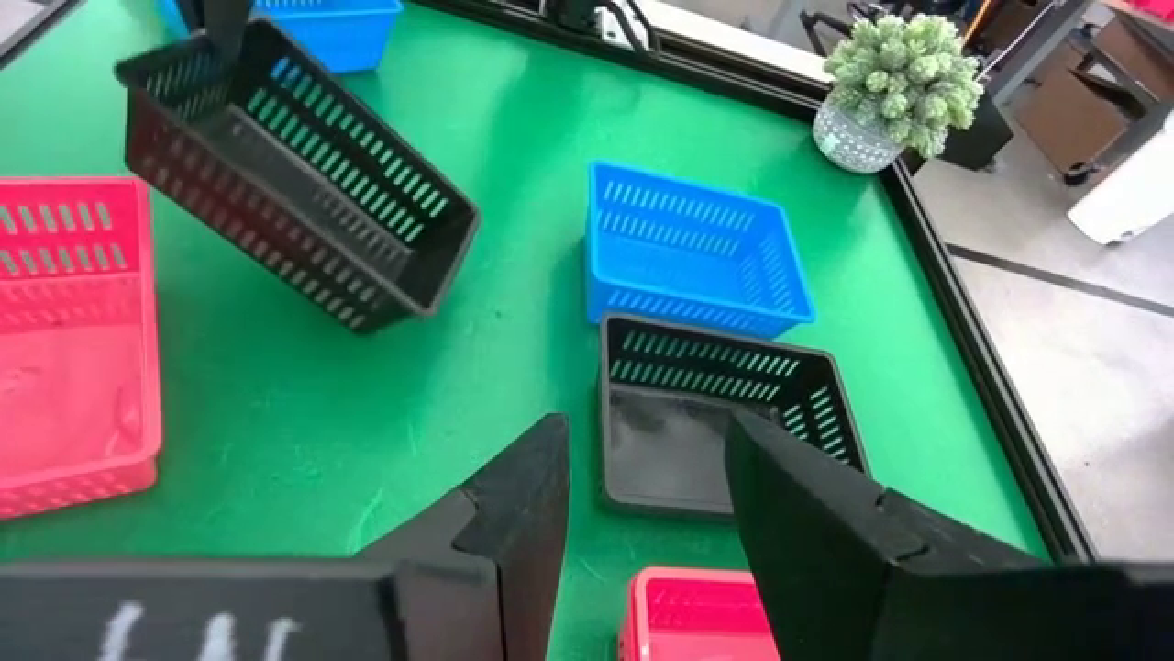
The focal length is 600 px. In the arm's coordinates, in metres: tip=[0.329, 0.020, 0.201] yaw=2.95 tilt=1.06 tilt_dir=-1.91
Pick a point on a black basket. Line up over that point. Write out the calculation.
Black basket: at (263, 147)
Where the gripper would land: (498, 657)
Gap right in the image: about -0.159 m
Gap up in the image: about 0.225 m
Image right, in the arm's axes = (cos(yaw), sin(yaw)) = (cos(2.95), sin(2.95)) = (-0.982, 0.190)
Image up, in the arm's axes = (-sin(yaw), cos(yaw)) = (-0.190, -0.982)
Move = gap right * image right + gap up * image up = -0.159 * (-0.982, 0.190) + 0.225 * (-0.190, -0.982) = (0.113, -0.251) m
Goal = tip + move = (0.329, 0.020) + (0.113, -0.251) = (0.442, -0.231) m
Distance to move = sqrt(0.113^2 + (-0.251)^2) = 0.275 m
Already lined up (within 0.02 m)? 0.275 >= 0.02, so no
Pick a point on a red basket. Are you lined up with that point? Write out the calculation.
Red basket: at (79, 338)
Where the gripper would land: (498, 657)
Gap right in the image: about -0.218 m
Gap up in the image: about 0.124 m
Image right, in the arm's axes = (cos(yaw), sin(yaw)) = (cos(2.95), sin(2.95)) = (-0.982, 0.190)
Image up, in the arm's axes = (-sin(yaw), cos(yaw)) = (-0.190, -0.982)
Move = gap right * image right + gap up * image up = -0.218 * (-0.982, 0.190) + 0.124 * (-0.190, -0.982) = (0.191, -0.163) m
Goal = tip + move = (0.329, 0.020) + (0.191, -0.163) = (0.520, -0.143) m
Distance to move = sqrt(0.191^2 + (-0.163)^2) = 0.251 m
Lined up (within 0.02 m)? 0.251 >= 0.02, so no
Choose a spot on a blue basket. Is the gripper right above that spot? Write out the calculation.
Blue basket: at (690, 245)
Where the gripper would land: (498, 657)
Gap right in the image: about 0.116 m
Gap up in the image: about 0.284 m
Image right, in the arm's axes = (cos(yaw), sin(yaw)) = (cos(2.95), sin(2.95)) = (-0.982, 0.190)
Image up, in the arm's axes = (-sin(yaw), cos(yaw)) = (-0.190, -0.982)
Move = gap right * image right + gap up * image up = 0.116 * (-0.982, 0.190) + 0.284 * (-0.190, -0.982) = (-0.168, -0.257) m
Goal = tip + move = (0.329, 0.020) + (-0.168, -0.257) = (0.161, -0.237) m
Distance to move = sqrt((-0.168)^2 + (-0.257)^2) = 0.307 m
Lined up (within 0.02 m)? 0.307 >= 0.02, so no
